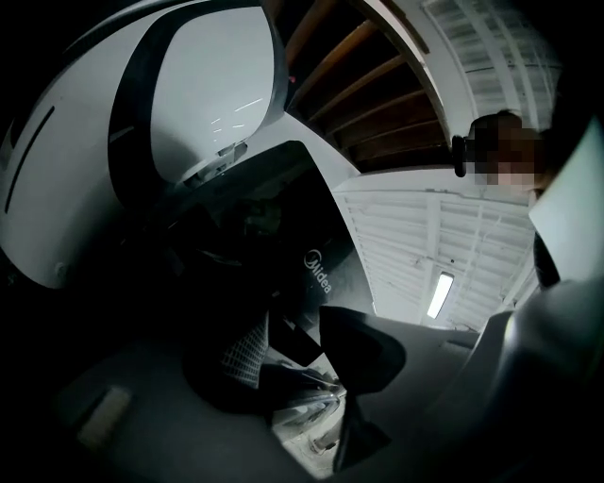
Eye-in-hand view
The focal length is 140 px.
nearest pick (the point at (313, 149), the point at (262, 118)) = point at (262, 118)
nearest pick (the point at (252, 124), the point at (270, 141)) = point at (252, 124)
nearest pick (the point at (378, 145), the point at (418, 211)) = point at (378, 145)
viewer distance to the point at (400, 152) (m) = 1.30
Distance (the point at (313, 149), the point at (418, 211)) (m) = 1.71
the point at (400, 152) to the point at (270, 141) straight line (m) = 1.49
